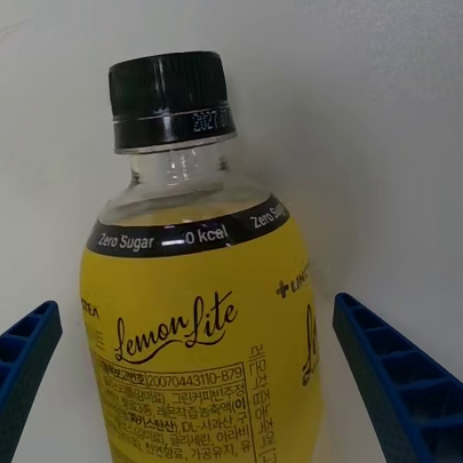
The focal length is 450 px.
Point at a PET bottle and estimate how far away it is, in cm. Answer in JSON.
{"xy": [204, 365], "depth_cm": 9.6}
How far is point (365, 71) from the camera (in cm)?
12.4
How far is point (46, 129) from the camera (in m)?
0.173
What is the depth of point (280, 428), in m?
0.101
